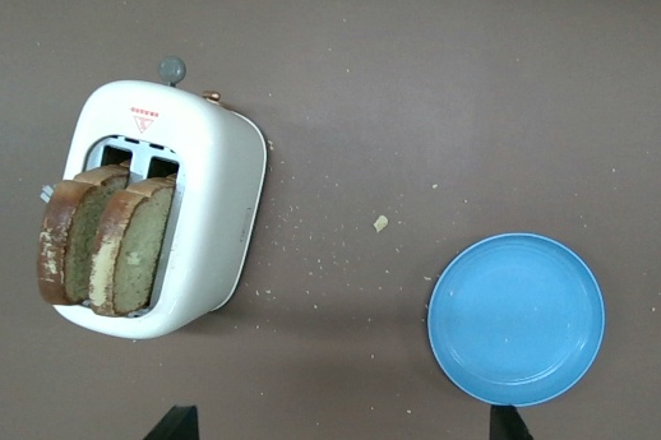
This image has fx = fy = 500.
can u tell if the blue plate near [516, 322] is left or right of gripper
right

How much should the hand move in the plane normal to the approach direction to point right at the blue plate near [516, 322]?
right 0.171 m; down 0.082 m

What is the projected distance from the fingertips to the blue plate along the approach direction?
0.401 m

